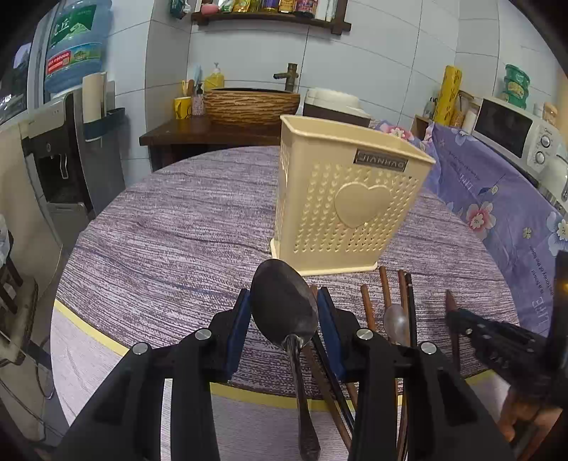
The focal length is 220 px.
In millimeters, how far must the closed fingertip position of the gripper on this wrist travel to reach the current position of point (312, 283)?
106

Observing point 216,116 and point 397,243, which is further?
point 216,116

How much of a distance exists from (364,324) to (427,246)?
209mm

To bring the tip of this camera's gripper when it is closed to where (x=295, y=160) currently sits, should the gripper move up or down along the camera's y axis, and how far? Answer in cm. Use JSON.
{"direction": "up", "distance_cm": 9.0}

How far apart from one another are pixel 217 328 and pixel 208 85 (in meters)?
1.114

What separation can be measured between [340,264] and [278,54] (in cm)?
107.5

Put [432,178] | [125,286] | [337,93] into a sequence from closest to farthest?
[125,286]
[337,93]
[432,178]

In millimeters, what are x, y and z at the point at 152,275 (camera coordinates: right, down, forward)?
(-147, 42, 208)

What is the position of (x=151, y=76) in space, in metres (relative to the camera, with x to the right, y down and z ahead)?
(-0.509, -0.615, 0.536)

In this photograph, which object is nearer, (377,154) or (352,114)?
(377,154)

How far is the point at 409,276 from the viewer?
0.818 ft

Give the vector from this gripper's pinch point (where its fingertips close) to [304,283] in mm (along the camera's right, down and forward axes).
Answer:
(12, -8, -4)

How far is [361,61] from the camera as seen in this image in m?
0.786

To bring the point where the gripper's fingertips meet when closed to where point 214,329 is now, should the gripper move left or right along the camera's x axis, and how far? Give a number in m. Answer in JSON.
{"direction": "left", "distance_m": 0.030}

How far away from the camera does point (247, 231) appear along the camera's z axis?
28.2 cm

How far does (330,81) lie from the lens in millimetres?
876

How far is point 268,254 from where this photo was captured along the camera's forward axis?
258 millimetres

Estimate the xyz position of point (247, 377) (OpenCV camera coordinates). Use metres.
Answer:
(-0.030, 0.114, 0.150)

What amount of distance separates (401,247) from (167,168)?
0.467 meters

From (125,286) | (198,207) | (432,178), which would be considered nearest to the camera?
(125,286)

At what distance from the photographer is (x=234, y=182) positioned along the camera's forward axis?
0.378 meters

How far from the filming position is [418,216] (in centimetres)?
38.1

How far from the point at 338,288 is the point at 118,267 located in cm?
26.0

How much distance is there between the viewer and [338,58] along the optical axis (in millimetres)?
785

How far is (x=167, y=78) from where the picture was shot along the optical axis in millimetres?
652

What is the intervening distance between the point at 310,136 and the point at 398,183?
0.312ft

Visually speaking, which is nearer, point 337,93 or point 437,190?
point 337,93
